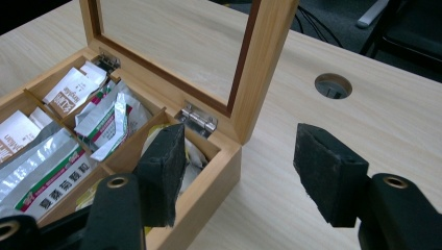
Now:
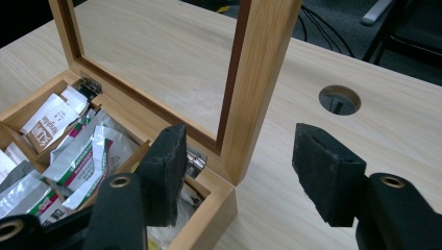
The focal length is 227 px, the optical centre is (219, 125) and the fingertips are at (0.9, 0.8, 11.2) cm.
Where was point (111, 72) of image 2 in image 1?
[130, 48]
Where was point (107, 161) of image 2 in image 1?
[128, 124]
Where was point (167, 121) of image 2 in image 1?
[183, 90]
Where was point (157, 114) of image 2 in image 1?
[174, 84]
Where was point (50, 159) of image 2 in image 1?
[75, 122]
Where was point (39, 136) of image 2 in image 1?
[62, 104]
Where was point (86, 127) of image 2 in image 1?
[106, 96]
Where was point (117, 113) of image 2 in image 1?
[135, 84]
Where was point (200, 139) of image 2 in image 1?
[213, 103]
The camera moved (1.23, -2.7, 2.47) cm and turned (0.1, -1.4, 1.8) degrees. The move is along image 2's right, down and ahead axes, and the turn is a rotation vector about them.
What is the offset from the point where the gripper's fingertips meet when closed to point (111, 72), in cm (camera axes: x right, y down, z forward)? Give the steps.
In image 1: (130, 48)
Lens distortion: small
Corrected for the turn = (130, 48) rotated by (-0.1, 1.4, -1.8) degrees = (134, 52)
Disparity in x = 134 - 111 = 23 px
Pixels from centre = 134 - 219 = -85 px
Depth = (focal length * move right - pixels from centre * move ahead) / disparity = (227 * 1.23 - (-85) * 2.47) / 23 = (279.21 - (-209.95)) / 23 = 489.16 / 23 = 21.3 cm
Right of the camera ~ -10.3 cm
Down from the camera ~ -5.0 cm
From the fingertips = (right, down, depth) - fingertips = (-10.3, -5.0, 21.3) - (0.9, 0.8, 11.2) = (-11.2, -5.8, 10.1) cm
Between the fingers? no
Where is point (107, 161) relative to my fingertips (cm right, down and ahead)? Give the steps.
In image 1: (128, 124)
Lens distortion: small
Corrected for the turn = (128, 124) rotated by (-0.1, 1.4, -1.8) degrees = (134, 127)
Disparity in y = 127 - 161 = -34 px
Pixels from centre = 127 - 125 = 2 px
Depth = (focal length * move down - pixels from centre * move ahead) / disparity = (227 * (-2.7) - 2 * 2.47) / (-34) = (-612.9 - 4.94) / (-34) = -617.84 / (-34) = 18.2 cm
Right of the camera = (x - centre x) * depth / focal length = (107 - 219) * 18.2 / 227 = -9.0 cm
Down from the camera = (y - centre y) * depth / focal length = (161 - 125) * 18.2 / 227 = 2.9 cm
From the fingertips = (right, down, depth) - fingertips = (-9.0, 2.9, 18.2) - (0.9, 0.8, 11.2) = (-9.9, 2.1, 7.0) cm
Between the fingers? no
